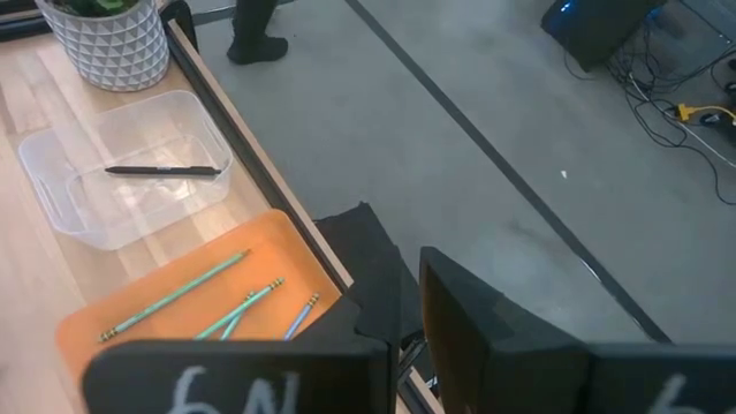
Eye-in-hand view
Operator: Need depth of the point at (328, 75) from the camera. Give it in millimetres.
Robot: 1795mm.
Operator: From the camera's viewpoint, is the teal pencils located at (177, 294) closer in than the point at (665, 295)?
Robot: Yes.
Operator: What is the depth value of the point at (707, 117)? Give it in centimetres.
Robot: 231.3cm.
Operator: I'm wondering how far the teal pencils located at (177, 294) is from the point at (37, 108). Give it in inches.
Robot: 13.3in.
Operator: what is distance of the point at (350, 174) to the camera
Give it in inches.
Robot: 62.0in.
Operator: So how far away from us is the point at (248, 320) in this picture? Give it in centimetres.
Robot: 45.3cm.
